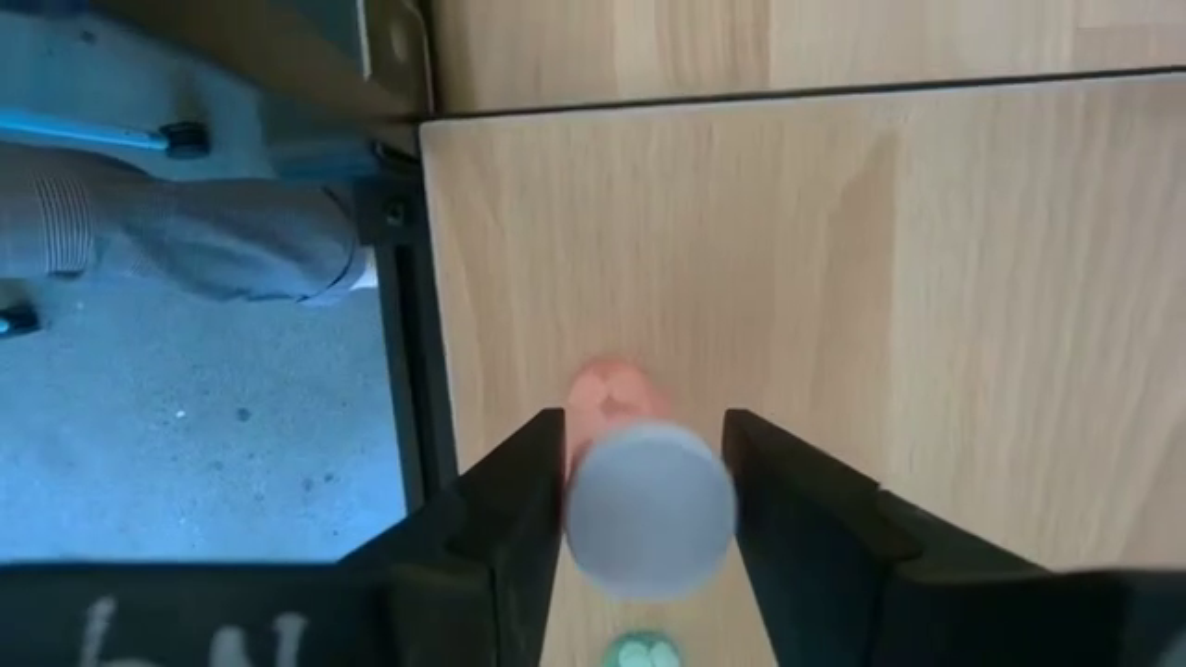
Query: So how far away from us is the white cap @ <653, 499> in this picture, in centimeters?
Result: 8.7 cm
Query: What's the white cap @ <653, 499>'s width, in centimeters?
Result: 2.5 cm
